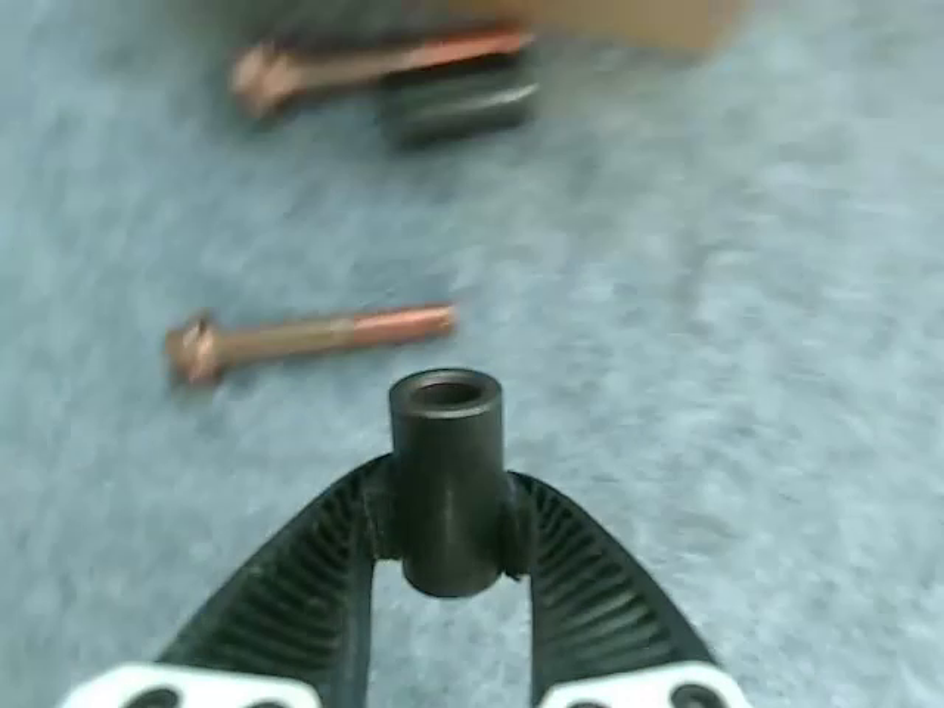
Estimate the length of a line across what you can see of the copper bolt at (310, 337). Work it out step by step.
Actual size ≈ 7.5 cm
Endpoints: (165, 352), (455, 323)
Size in the image = √((455 − 165)² + (352 − 323)²) = 291 px
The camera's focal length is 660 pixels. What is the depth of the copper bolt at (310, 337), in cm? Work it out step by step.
Depth = focal length × actual size / size in the image = 660 × 7.5 / 291 = 17.0 cm
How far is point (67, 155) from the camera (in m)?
0.183
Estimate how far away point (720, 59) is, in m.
0.179
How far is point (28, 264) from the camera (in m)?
0.184
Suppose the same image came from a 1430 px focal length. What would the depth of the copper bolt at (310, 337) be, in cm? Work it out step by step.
Depth = focal length × actual size / size in the image = 1430 × 7.5 / 291 = 36.9 cm
